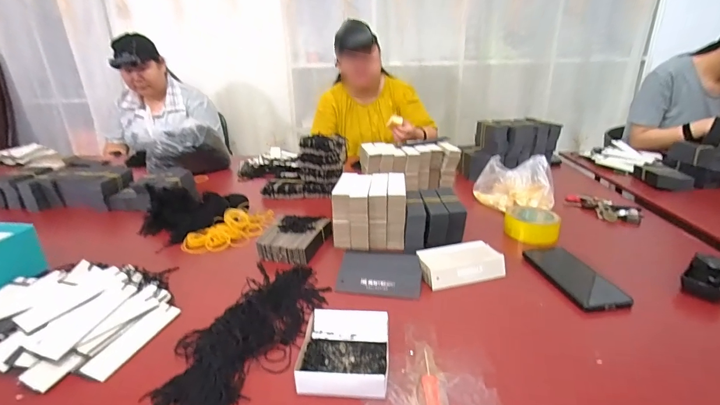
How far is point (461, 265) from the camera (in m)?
0.594
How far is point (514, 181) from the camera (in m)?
0.804
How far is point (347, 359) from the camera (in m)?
0.427
